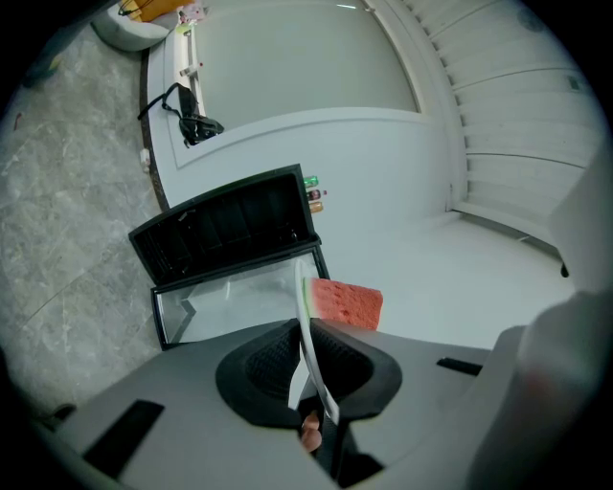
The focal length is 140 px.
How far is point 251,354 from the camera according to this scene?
55 mm

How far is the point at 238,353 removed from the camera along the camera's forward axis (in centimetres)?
5.3

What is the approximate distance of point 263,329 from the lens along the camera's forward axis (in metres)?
0.080

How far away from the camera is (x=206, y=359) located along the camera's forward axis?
0.045 meters

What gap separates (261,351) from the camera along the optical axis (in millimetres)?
61

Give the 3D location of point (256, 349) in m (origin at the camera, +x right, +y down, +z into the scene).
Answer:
(-0.025, 0.051, 0.059)

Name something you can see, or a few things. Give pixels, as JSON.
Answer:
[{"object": "plate", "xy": [306, 336]}, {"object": "watermelon", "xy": [348, 302]}]

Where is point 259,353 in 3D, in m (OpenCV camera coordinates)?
(-0.024, 0.054, 0.059)

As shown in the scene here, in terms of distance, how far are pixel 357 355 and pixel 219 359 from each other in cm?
6.3

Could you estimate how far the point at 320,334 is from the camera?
0.283 feet

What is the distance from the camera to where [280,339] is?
0.075 m

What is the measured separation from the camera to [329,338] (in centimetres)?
7.9
